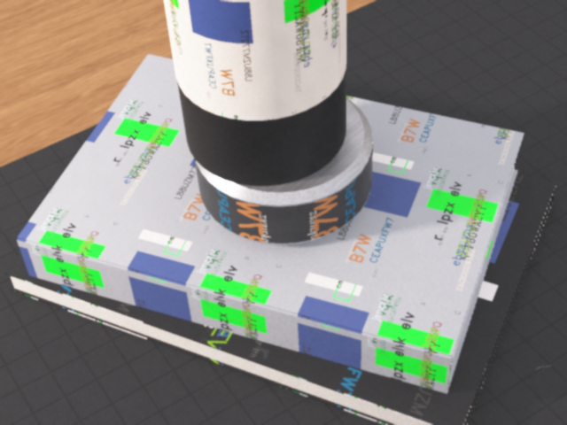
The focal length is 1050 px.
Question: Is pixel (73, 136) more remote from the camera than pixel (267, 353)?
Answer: yes

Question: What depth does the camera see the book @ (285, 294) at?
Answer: 47.6 cm

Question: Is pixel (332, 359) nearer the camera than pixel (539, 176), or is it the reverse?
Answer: pixel (332, 359)

